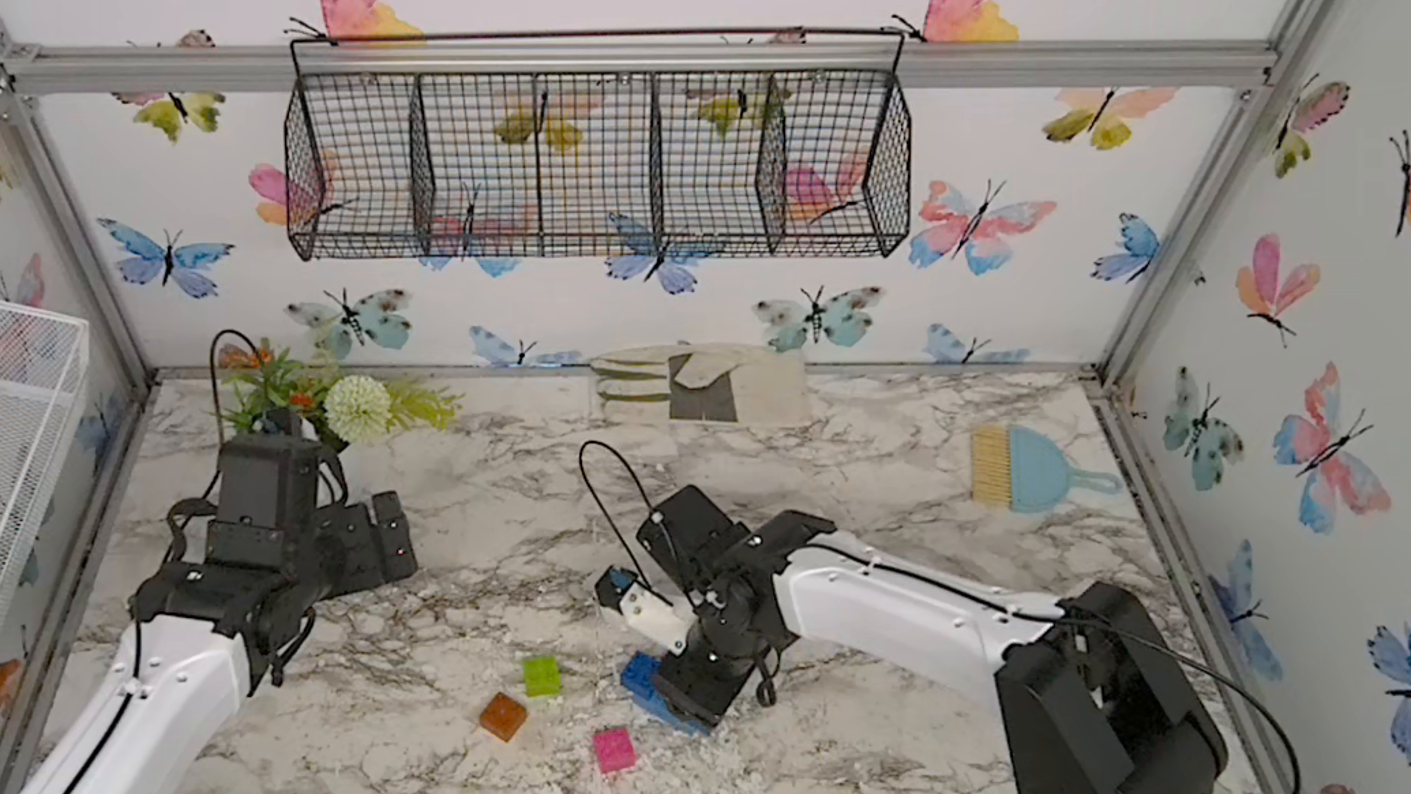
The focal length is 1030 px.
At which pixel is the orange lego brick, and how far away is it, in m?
(505, 718), 0.943 m
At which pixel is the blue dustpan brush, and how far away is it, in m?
(1013, 468), 1.140 m
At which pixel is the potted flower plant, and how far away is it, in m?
(338, 407), 0.976 m
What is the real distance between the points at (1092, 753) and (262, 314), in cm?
99.3
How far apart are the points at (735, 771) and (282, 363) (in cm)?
57.0
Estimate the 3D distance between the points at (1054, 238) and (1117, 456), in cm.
26.3
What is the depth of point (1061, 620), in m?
0.545
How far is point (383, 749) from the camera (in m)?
0.936
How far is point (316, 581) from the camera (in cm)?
70.1
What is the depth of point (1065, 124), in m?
1.034
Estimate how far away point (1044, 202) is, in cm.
110.2
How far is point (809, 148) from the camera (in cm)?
100.4
